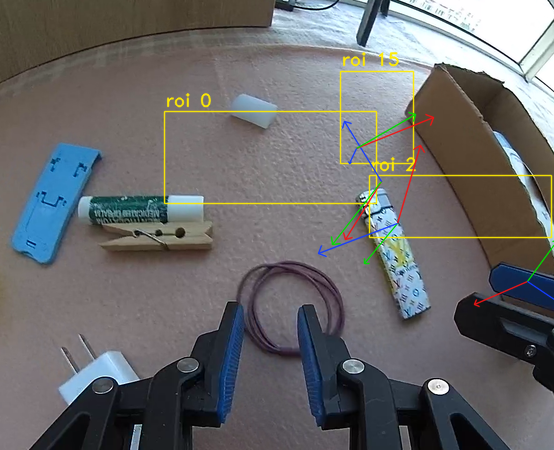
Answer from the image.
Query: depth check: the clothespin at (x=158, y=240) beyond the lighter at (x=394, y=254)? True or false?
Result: false
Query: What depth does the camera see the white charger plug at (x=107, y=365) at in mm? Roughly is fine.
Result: 92mm
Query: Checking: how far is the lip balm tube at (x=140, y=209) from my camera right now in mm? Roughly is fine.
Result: 133mm
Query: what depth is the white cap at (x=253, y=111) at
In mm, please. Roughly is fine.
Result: 182mm
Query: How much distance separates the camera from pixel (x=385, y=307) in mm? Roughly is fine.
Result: 153mm
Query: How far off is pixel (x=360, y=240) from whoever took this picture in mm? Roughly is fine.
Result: 168mm
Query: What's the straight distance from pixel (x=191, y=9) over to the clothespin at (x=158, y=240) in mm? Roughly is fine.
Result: 244mm
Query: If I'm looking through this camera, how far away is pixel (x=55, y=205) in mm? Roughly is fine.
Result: 131mm
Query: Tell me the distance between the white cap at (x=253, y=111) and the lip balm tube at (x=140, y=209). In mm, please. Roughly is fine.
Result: 100mm
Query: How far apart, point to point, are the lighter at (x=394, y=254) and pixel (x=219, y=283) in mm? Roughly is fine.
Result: 101mm
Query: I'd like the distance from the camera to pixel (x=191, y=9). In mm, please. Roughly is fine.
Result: 218mm
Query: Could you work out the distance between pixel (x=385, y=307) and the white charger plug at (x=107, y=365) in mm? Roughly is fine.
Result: 147mm
